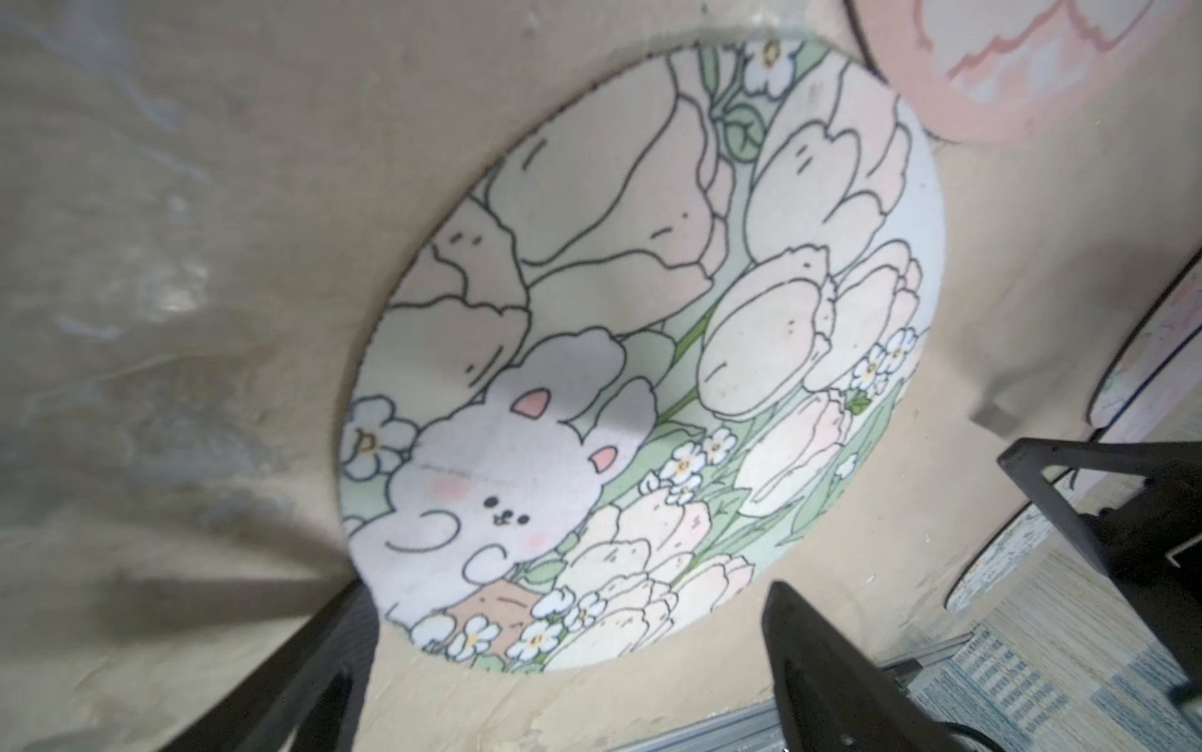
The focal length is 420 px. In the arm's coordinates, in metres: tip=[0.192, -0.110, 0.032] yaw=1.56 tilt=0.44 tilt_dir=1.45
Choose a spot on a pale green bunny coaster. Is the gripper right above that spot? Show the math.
Pale green bunny coaster: pixel (640, 358)
Going straight down, the gripper lands at: (554, 531)
Error right in the image ≈ 0.023 m
Error up in the image ≈ 0.044 m
Image right, in the arm's axes = (cos(yaw), sin(yaw)) = (cos(1.56), sin(1.56)) = (0.011, 1.000)
Image up, in the arm's axes = (-sin(yaw), cos(yaw)) = (-1.000, 0.011)
Move = error right × image right + error up × image up = 0.023 × (0.011, 1.000) + 0.044 × (-1.000, 0.011) = (-0.044, 0.023) m
Target = tip + move = (0.192, -0.110) + (-0.044, 0.023) = (0.148, -0.087) m
Distance to move = √((-0.044)² + 0.023²) = 0.050 m
Lined up (within 0.02 m)? 0.050 ≥ 0.02, so no
